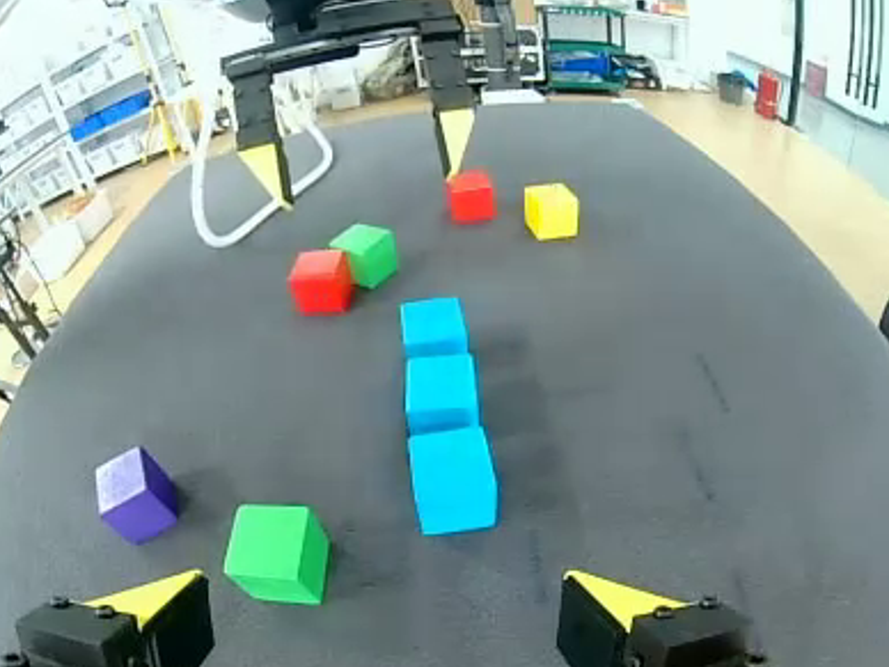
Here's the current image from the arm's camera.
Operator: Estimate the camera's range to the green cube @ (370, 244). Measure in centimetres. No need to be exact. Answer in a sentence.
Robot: Looking through the camera, the green cube @ (370, 244) is about 29 cm away.
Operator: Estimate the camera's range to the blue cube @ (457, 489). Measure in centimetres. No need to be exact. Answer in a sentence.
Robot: Looking through the camera, the blue cube @ (457, 489) is about 17 cm away.
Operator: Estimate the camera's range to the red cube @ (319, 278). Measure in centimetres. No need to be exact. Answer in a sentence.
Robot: Looking through the camera, the red cube @ (319, 278) is about 28 cm away.
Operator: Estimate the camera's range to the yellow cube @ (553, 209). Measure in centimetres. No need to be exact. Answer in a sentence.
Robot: Looking through the camera, the yellow cube @ (553, 209) is about 30 cm away.
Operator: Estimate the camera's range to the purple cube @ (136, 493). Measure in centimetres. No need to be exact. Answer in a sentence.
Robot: Looking through the camera, the purple cube @ (136, 493) is about 19 cm away.
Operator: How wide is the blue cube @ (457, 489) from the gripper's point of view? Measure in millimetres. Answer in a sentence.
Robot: The span of the blue cube @ (457, 489) from edge to edge is 30 mm.
